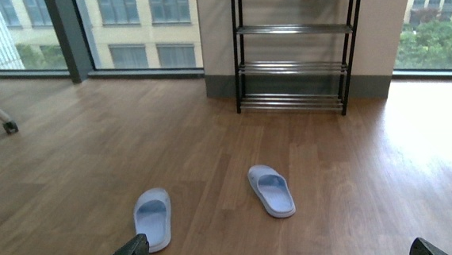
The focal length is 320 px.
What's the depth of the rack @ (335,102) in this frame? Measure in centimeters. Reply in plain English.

Relative to the camera, the rack @ (335,102) sits at a depth of 162.4 centimeters.

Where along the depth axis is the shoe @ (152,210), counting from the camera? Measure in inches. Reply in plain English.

The shoe @ (152,210) lies at roughly 34.3 inches from the camera.

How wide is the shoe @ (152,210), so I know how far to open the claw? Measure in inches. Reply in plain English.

The real-world width of the shoe @ (152,210) is close to 3.8 inches.

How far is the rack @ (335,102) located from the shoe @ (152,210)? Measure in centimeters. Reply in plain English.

Between the rack @ (335,102) and the shoe @ (152,210), the distance is 113.0 centimeters.

